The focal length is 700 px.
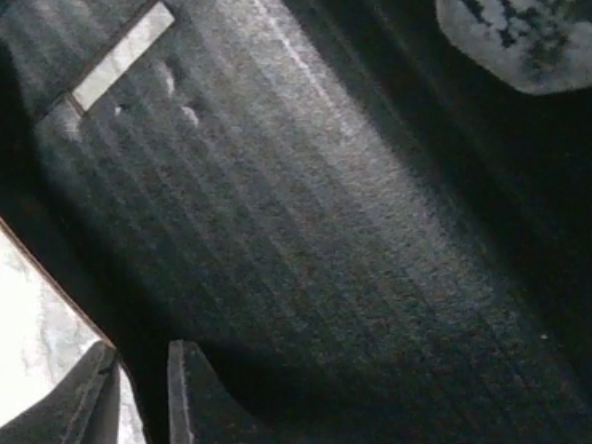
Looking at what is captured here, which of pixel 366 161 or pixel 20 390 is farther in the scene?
pixel 20 390

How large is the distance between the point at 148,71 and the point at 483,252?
75mm

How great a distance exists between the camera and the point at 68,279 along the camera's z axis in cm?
14.9

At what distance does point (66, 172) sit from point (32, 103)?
1.7 cm

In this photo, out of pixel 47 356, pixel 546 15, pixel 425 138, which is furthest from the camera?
pixel 47 356

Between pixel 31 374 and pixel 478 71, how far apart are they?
127 mm

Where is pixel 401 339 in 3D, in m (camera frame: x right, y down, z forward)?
(0.020, 0.023, 0.143)

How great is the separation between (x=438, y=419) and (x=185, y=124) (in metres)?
0.079

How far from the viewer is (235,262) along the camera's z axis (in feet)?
0.485

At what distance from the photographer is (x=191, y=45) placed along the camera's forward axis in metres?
0.141

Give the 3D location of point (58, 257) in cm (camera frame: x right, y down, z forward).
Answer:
(-5.3, 0.8, 15.1)

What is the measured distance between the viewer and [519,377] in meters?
0.139

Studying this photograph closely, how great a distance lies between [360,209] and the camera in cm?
13.9

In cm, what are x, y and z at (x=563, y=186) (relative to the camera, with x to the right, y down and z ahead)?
(4.5, -0.6, 12.9)

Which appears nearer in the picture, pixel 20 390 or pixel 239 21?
pixel 239 21

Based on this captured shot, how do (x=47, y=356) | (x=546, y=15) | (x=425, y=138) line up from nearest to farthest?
(x=546, y=15)
(x=425, y=138)
(x=47, y=356)

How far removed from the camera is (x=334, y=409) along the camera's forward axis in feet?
0.488

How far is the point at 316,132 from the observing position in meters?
0.138

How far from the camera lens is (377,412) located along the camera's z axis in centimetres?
14.6

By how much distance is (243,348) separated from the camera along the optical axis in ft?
0.497
